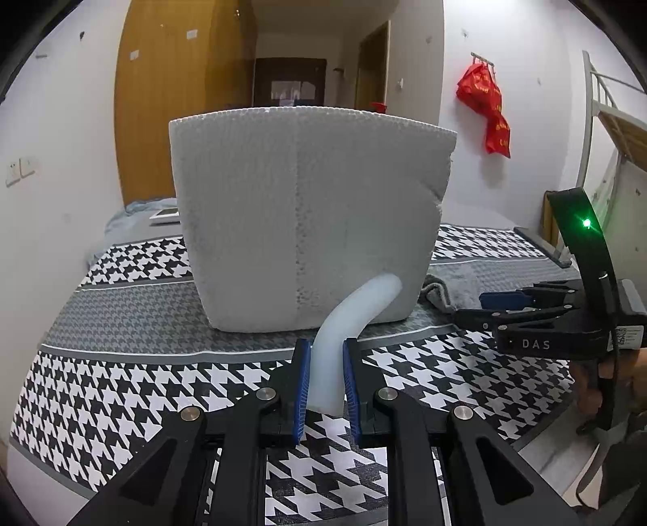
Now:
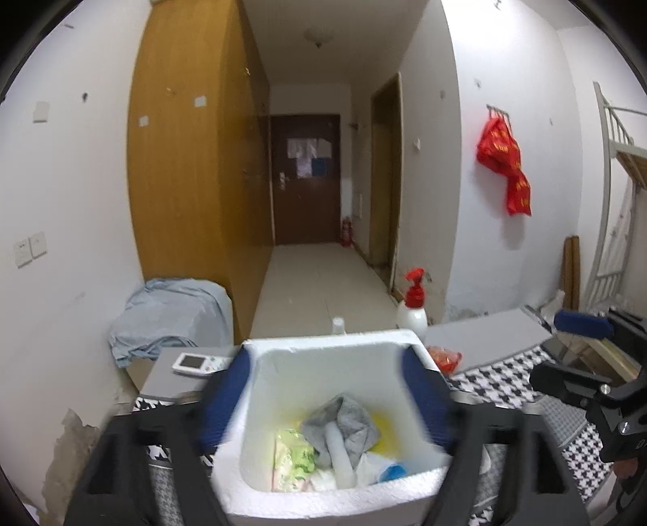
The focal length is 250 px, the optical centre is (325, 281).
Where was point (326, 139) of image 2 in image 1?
[310, 82]
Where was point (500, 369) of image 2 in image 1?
[472, 231]
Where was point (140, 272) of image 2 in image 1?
[121, 199]
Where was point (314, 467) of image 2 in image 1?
hidden
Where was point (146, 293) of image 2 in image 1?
[127, 217]
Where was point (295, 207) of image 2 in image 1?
hidden
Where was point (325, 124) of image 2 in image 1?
[312, 68]
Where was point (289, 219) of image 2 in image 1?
hidden
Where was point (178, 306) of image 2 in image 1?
hidden
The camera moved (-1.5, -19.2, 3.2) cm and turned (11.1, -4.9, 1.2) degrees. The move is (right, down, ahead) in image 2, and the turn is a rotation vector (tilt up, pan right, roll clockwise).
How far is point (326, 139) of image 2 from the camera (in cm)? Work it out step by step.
Same point in image 1: (310, 82)
Lens distortion: too large to triangulate
Estimated depth ≈ 324.2 cm
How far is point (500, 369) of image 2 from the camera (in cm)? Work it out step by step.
Same point in image 1: (472, 231)
Lens distortion: too large to triangulate
Estimated depth ≈ 37.3 cm
